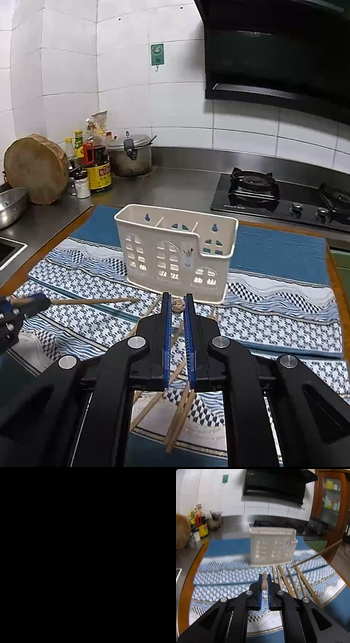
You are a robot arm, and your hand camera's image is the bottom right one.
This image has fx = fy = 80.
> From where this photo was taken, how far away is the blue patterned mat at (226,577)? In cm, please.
approx. 26.9 centimetres
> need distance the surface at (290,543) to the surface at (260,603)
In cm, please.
approx. 27.9 centimetres
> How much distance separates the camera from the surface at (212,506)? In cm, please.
approx. 76.2 centimetres
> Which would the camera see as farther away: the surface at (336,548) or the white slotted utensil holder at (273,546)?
the surface at (336,548)
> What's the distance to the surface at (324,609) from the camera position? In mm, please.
approx. 176 millimetres
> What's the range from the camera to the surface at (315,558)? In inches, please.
approx. 16.4 inches
